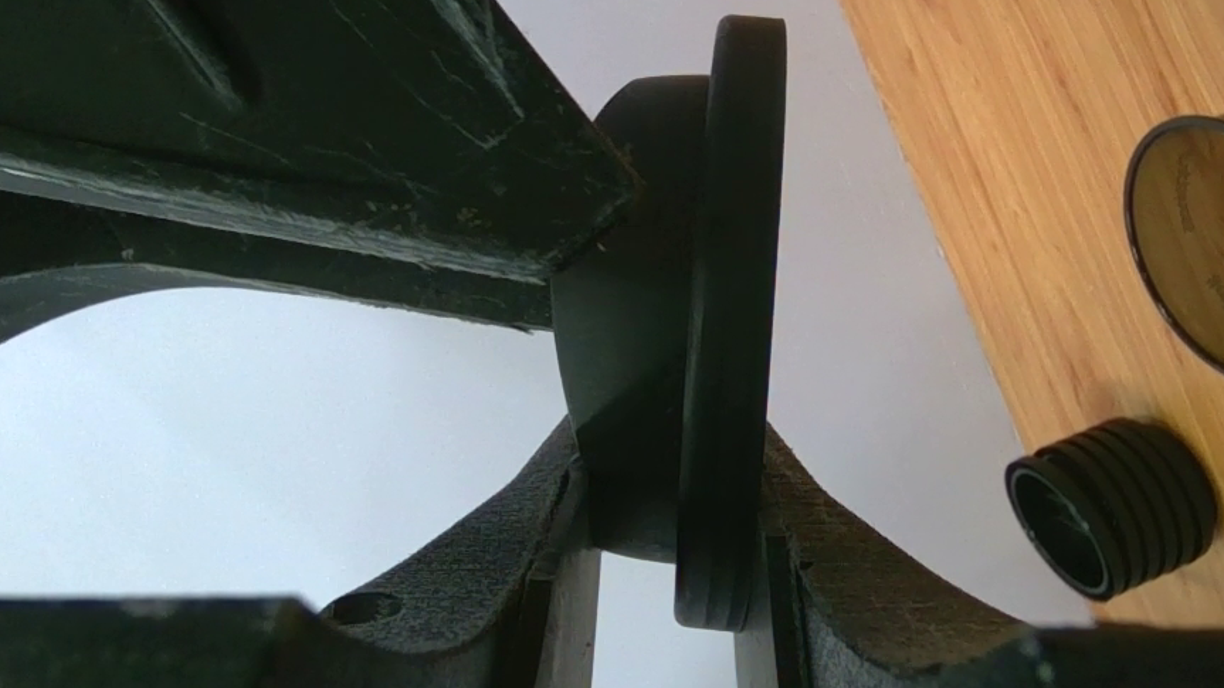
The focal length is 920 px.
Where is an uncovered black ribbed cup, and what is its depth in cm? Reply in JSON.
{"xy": [1114, 501], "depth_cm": 48.8}
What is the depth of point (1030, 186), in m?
0.575
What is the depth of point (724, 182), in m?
0.105
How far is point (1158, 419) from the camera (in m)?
0.531
